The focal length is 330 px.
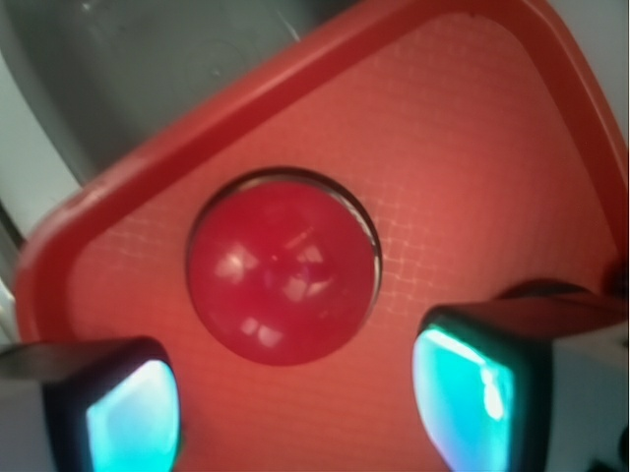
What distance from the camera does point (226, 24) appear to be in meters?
0.201

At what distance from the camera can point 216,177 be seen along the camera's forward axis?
14.7 centimetres

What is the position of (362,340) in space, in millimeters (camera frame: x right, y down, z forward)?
(30, 48, 155)

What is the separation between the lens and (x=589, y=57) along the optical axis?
0.482 ft

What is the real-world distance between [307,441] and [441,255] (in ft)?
0.372

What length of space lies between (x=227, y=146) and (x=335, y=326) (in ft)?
0.298

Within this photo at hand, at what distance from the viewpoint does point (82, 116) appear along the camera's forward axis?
0.561 ft

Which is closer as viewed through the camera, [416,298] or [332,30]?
[332,30]

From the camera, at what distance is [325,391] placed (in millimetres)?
157

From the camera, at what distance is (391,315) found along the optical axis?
0.154 metres

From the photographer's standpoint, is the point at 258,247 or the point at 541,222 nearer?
the point at 258,247

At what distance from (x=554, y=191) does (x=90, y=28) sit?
289 millimetres

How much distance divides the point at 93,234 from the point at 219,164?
6.7 cm

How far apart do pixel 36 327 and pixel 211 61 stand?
0.589 feet

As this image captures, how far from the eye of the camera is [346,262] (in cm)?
12.0

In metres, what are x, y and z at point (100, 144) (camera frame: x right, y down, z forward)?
(-0.107, -0.052, 0.170)

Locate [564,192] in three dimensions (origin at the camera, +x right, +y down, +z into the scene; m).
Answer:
(0.130, -0.024, 0.149)

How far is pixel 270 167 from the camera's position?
134 millimetres

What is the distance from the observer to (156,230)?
0.149 metres
